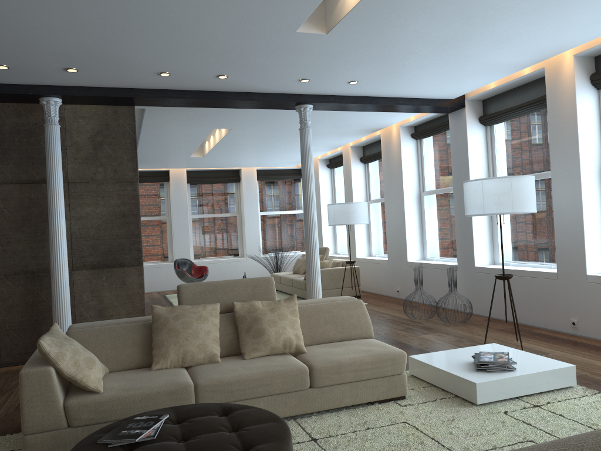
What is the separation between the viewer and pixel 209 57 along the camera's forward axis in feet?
16.2

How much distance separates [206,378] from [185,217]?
996 centimetres

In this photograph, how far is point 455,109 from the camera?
290 inches

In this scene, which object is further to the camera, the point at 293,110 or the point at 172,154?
the point at 172,154

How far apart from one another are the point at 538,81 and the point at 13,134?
20.2 feet

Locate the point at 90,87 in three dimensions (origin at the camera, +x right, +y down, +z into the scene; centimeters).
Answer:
(-228, -150, 565)

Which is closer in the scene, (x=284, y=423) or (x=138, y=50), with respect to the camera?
(x=284, y=423)

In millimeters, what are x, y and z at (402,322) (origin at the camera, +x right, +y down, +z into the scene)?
(1381, 1302, 7018)

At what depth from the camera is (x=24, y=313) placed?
576cm

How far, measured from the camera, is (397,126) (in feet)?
29.6

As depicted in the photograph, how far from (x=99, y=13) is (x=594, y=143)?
16.4ft

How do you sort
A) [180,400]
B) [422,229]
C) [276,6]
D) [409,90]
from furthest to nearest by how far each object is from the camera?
1. [422,229]
2. [409,90]
3. [276,6]
4. [180,400]

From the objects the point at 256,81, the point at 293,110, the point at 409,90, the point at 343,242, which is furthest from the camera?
the point at 343,242

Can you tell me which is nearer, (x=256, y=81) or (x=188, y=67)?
(x=188, y=67)

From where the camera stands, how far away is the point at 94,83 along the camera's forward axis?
5.55 meters

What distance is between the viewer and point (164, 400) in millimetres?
3271

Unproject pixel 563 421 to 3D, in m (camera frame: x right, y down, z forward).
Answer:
(1.65, 1.23, 3.26)

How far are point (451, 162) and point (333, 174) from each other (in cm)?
527

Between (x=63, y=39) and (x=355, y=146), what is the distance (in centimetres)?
730

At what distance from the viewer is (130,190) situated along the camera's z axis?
617cm

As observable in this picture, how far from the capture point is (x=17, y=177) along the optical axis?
227 inches

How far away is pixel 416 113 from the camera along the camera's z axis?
7932 mm

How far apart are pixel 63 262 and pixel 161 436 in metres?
3.71
